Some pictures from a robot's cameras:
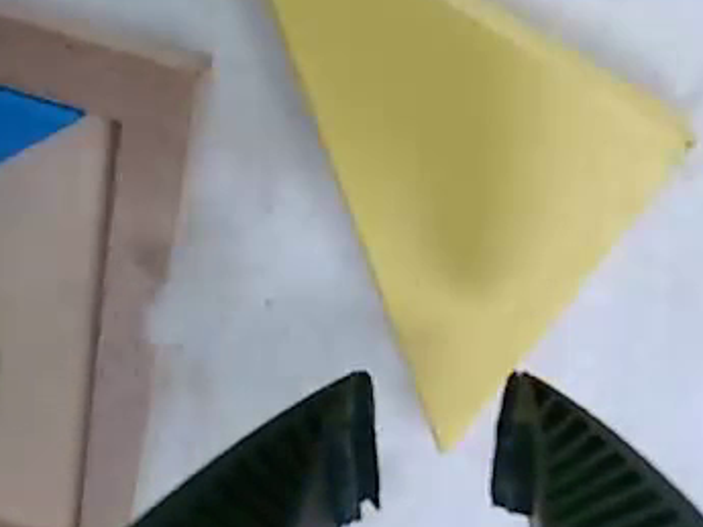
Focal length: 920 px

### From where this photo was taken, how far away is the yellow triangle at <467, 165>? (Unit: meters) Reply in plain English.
The yellow triangle at <467, 165> lies at roughly 0.127 meters from the camera.

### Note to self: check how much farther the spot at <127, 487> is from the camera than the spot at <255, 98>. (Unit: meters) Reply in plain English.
With the spot at <255, 98> set to zero depth, the spot at <127, 487> sits at 0.036 meters.

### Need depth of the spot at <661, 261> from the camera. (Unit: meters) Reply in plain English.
Seen from the camera, the spot at <661, 261> lies at a depth of 0.135 meters.

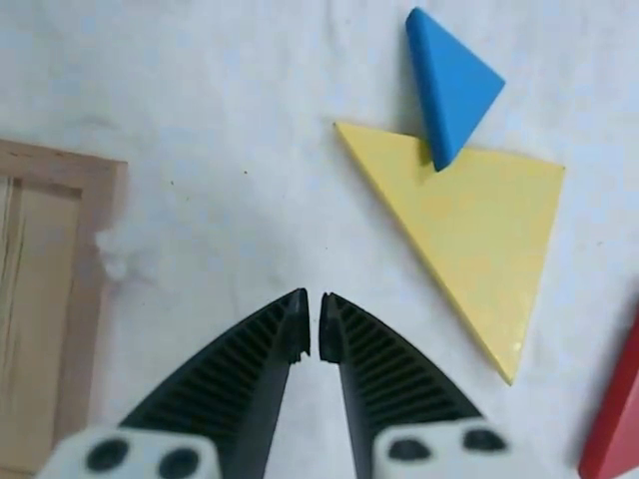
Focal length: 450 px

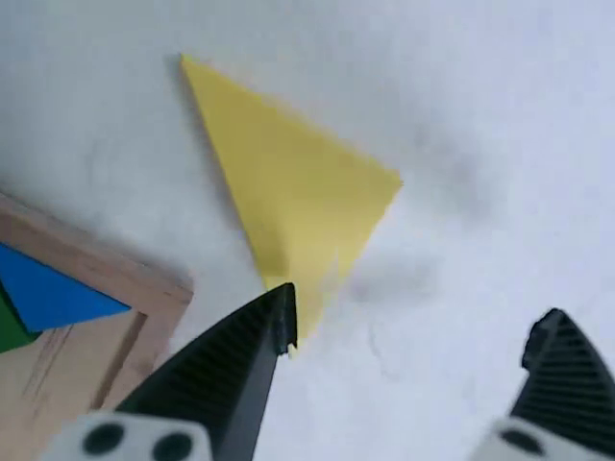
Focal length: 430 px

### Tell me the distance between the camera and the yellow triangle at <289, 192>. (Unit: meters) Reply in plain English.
Looking through the camera, the yellow triangle at <289, 192> is about 0.132 meters away.

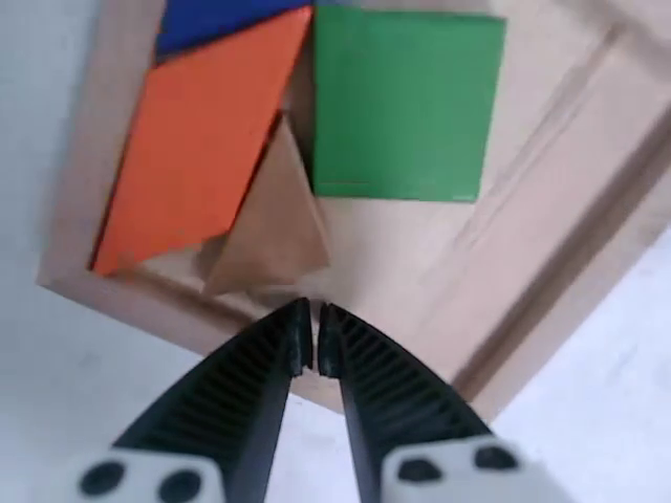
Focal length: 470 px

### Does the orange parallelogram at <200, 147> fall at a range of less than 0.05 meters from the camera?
No

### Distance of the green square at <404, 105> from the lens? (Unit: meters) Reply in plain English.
The camera sees the green square at <404, 105> at a depth of 0.098 meters.

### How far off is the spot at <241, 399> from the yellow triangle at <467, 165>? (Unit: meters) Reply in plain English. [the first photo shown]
The distance of the yellow triangle at <467, 165> from the spot at <241, 399> is about 0.061 meters.

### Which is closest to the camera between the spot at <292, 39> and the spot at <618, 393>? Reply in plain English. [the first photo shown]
Of the spot at <292, 39> and the spot at <618, 393>, the shallower in depth is the spot at <292, 39>.

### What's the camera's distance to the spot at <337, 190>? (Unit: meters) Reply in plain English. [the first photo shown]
Measured from the camera, the spot at <337, 190> is 0.137 meters away.

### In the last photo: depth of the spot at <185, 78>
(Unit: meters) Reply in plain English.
The range from the camera to the spot at <185, 78> is 0.096 meters.

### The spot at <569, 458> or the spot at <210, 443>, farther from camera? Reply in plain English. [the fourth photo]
Checking the spot at <569, 458> against the spot at <210, 443>, the farther from the camera turns out to be the spot at <569, 458>.

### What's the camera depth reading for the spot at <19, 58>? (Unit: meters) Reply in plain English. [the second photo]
Relative to the camera, the spot at <19, 58> sits at a depth of 0.136 meters.

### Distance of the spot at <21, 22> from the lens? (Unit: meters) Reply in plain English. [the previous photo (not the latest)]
Along the camera's viewing axis, the spot at <21, 22> is 0.114 meters out.

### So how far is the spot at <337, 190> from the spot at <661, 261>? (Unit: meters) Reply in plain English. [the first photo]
The vector from the spot at <337, 190> to the spot at <661, 261> has a length of 0.050 meters.

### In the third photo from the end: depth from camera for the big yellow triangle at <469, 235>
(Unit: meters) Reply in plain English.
The depth of the big yellow triangle at <469, 235> is 0.141 meters.

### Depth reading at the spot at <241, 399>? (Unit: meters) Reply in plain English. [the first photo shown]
From where the picture was taken, the spot at <241, 399> is about 0.160 meters away.

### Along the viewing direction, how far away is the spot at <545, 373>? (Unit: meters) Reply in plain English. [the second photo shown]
The scene depth at the spot at <545, 373> is 0.154 meters.

